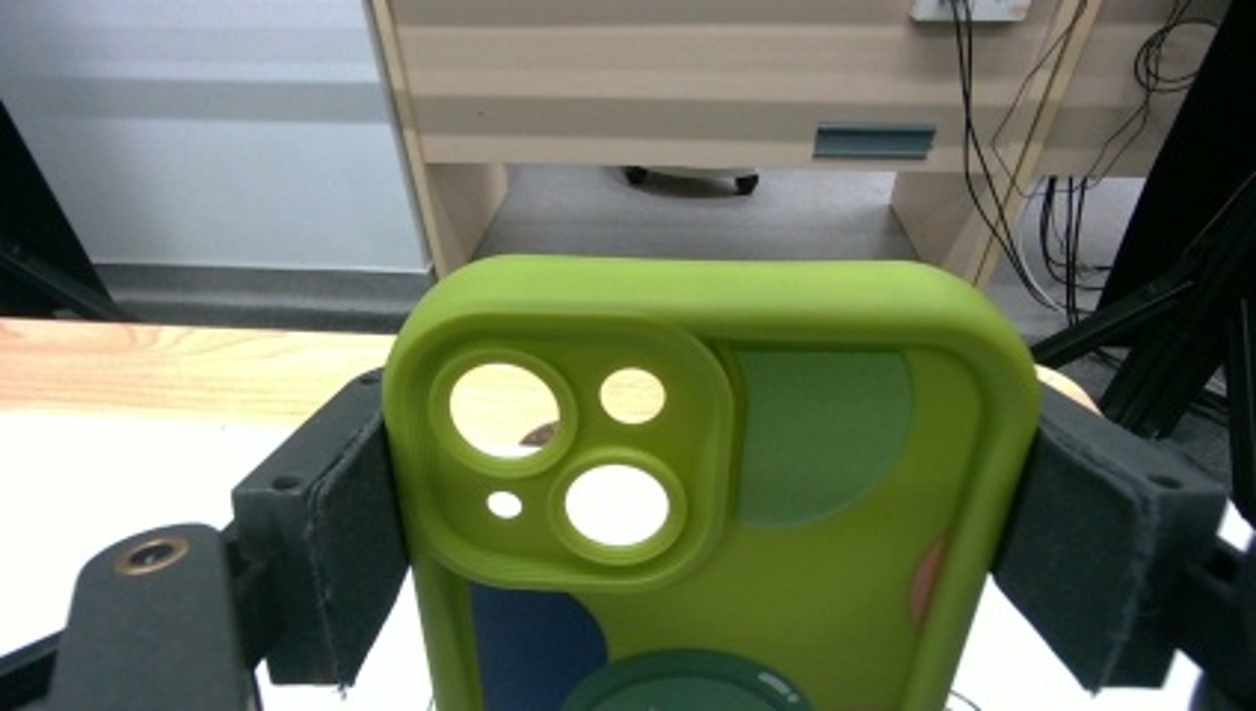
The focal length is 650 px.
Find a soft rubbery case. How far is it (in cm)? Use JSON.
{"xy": [813, 457], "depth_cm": 7.8}
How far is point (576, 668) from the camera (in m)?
0.091
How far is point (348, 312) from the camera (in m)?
1.440
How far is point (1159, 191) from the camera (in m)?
0.953
